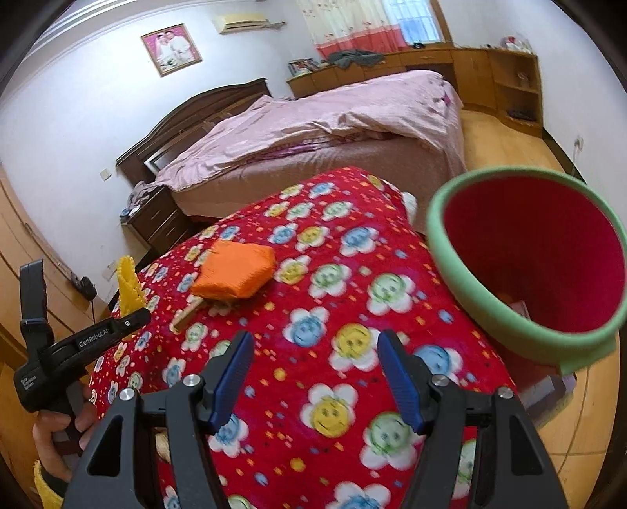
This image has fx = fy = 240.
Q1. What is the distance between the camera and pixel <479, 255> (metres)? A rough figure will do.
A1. 0.28m

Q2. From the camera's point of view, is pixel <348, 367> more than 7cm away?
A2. yep

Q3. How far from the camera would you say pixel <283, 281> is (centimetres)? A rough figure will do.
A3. 24cm

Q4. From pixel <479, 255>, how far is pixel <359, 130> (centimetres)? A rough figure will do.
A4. 61cm

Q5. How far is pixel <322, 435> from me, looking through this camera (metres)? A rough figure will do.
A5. 0.13m

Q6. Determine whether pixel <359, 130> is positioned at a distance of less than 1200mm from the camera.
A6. yep

